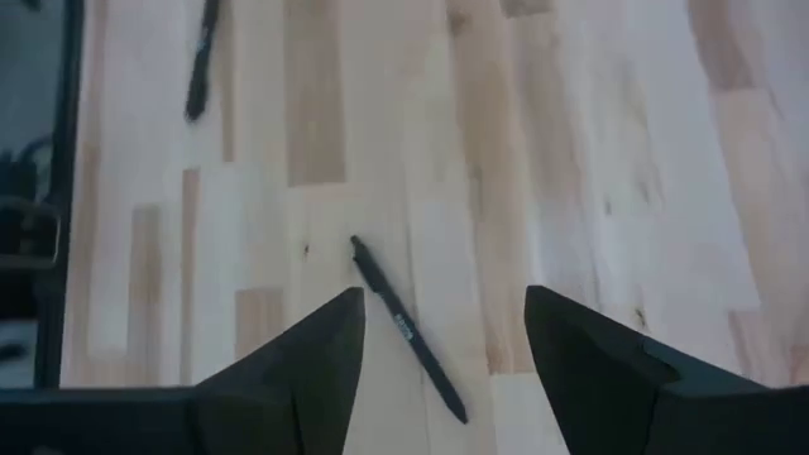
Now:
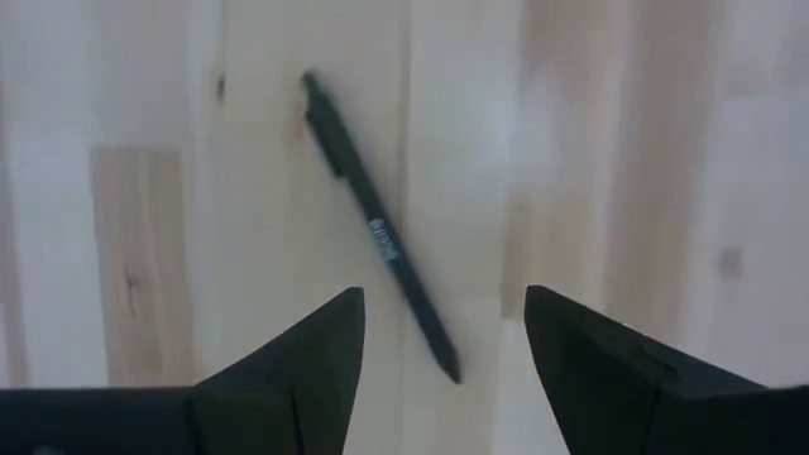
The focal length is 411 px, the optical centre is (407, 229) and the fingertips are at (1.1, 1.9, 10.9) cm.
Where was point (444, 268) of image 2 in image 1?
[445, 342]
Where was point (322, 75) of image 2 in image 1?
[362, 237]
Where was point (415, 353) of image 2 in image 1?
[433, 400]
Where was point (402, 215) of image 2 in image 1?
[415, 311]
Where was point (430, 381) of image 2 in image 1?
[446, 423]
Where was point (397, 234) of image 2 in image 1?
[412, 322]
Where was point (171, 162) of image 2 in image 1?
[277, 296]
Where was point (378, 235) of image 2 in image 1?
[401, 324]
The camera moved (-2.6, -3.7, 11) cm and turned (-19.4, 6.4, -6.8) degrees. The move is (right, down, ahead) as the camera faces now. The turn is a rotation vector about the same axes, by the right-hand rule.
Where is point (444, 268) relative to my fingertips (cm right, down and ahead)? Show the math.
In image 1: (445, 342)
Lens distortion: small
Without the rotation = (445, 342) rotated by (19.4, -6.4, 6.8) degrees = (393, 201)
Disparity in y = 201 − 268 = -67 px
Pixels from centre = 201 − 229 = -28 px
Depth = (focal length × move down − pixels from centre × move ahead) ÷ disparity = (411 × (-3.7) − (-28) × 11) ÷ (-67) = (-1520.7 − (-308)) ÷ (-67) = -1212.7 ÷ (-67) = 18.1 cm
Right of the camera = (x − centre x) × depth ÷ focal length = (444 − 407) × 18.1 ÷ 411 = 1.6 cm
Down from the camera = (y − centre y) × depth ÷ focal length = (268 − 229) × 18.1 ÷ 411 = 1.7 cm
From the fingertips = (right, down, depth) − fingertips = (1.6, 1.7, 18.1) − (1.1, 1.9, 10.9) = (0.5, -0.2, 7.2) cm
Between the fingers? no
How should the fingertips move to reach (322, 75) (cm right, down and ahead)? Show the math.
In image 1: (362, 237)
Lens distortion: small
Without the rotation = (362, 237) rotated by (19.4, -6.4, 6.8) degrees = (319, 83)
Disparity in y = 83 − 75 = 8 px, too small to triangulate
Estimated depth ≈ 16.7 cm
Right of the camera = (x − centre x) × depth ÷ focal length = (322 − 407) × 16.7 ÷ 411 = -3.5 cm
Down from the camera = (y − centre y) × depth ÷ focal length = (75 − 229) × 16.7 ÷ 411 = -6.3 cm
From the fingertips = (right, down, depth) − fingertips = (-3.5, -6.3, 16.7) − (1.1, 1.9, 10.9) = (-4.6, -8.2, 5.8) cm
Between the fingers? no
